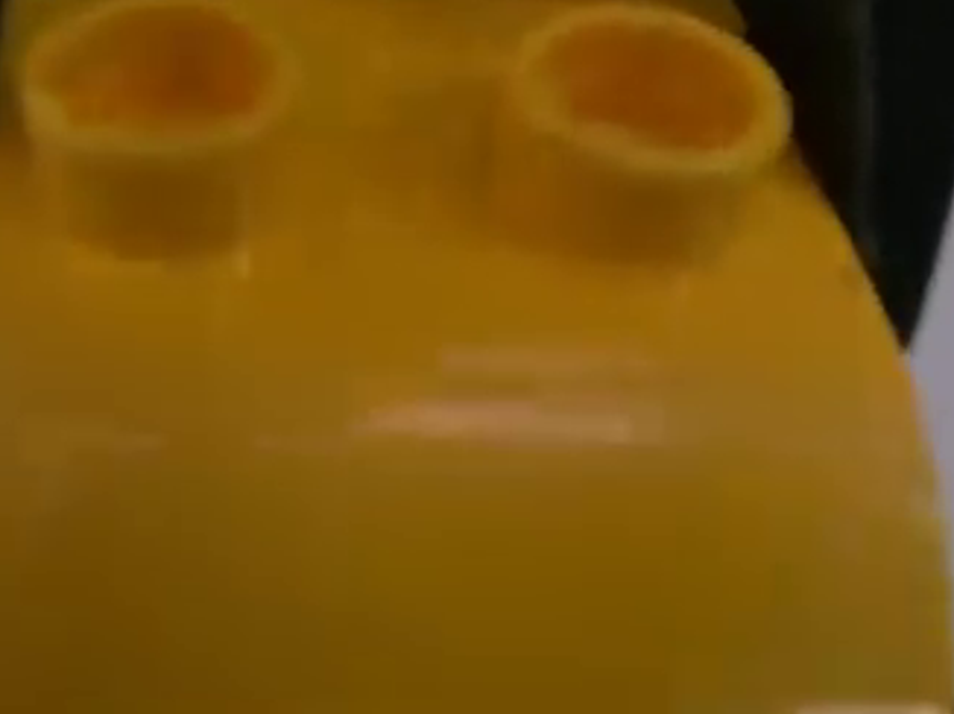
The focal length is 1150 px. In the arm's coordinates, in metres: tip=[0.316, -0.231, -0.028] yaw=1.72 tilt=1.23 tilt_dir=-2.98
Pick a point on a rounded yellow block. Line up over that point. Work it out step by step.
Rounded yellow block: pixel (390, 627)
Where the gripper would land: (332, 609)
Offset right in the picture ≈ 0.004 m
Offset up in the picture ≈ -0.028 m
Picture right, in the arm's axes = (cos(yaw), sin(yaw)) = (cos(1.72), sin(1.72)) = (-0.149, 0.989)
Picture up, in the arm's axes = (-sin(yaw), cos(yaw)) = (-0.989, -0.149)
Move = offset right · picture right + offset up · picture up = 0.004 · (-0.149, 0.989) + (-0.028) · (-0.989, -0.149) = (0.027, 0.008) m
Goal = tip + move = (0.316, -0.231) + (0.027, 0.008) = (0.343, -0.223) m
Distance to move = √(0.027² + 0.008²) = 0.028 m
Lined up before the move (within 0.02 m)? 0.028 ≥ 0.02, so no
